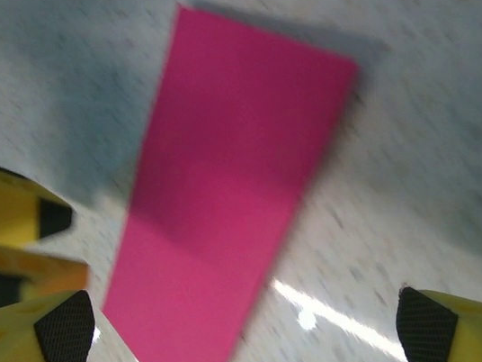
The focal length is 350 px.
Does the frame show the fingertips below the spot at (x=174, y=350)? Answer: no
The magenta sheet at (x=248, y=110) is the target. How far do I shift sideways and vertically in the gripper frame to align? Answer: 0.002 m right, 0.030 m up
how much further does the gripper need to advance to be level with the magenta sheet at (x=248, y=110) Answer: approx. 0.085 m
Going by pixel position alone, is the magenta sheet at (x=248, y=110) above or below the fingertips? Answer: above
